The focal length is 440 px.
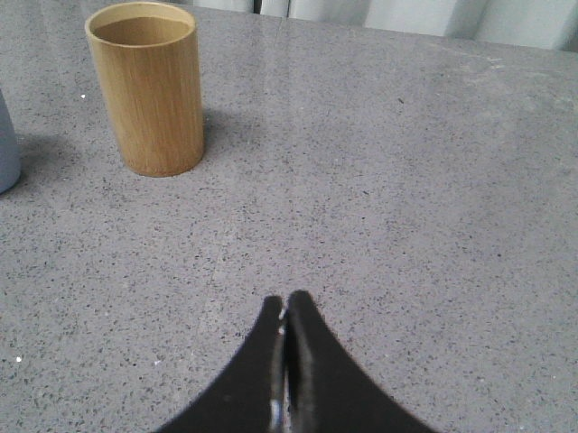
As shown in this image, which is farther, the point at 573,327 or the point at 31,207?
the point at 31,207

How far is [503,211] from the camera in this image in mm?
416

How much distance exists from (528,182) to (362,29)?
0.344 meters

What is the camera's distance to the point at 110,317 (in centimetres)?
31.2

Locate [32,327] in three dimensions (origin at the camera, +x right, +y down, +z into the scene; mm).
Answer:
(-171, 82, 302)

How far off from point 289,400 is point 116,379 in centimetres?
22.3

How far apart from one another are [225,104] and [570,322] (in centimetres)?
38.5

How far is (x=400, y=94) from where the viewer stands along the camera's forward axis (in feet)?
1.793

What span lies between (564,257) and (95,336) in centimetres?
37.6

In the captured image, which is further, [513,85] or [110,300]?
[513,85]

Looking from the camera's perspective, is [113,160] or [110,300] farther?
[113,160]

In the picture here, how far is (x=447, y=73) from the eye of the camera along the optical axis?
58.8 centimetres

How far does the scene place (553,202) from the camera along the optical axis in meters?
0.430

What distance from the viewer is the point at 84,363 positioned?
0.946 ft

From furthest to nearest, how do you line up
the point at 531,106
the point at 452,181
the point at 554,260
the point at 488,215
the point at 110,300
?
the point at 531,106 > the point at 452,181 > the point at 488,215 > the point at 554,260 > the point at 110,300

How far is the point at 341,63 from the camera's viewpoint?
0.586 m

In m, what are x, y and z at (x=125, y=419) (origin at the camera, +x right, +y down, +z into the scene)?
(-0.095, 0.127, 0.267)

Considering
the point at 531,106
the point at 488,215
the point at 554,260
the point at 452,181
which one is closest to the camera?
the point at 554,260

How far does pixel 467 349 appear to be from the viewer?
0.315 meters

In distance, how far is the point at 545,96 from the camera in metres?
0.566

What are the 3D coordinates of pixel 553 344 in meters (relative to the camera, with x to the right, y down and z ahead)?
(0.193, 0.100, 0.323)

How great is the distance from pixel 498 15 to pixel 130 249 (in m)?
0.631

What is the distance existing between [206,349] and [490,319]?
0.209 metres
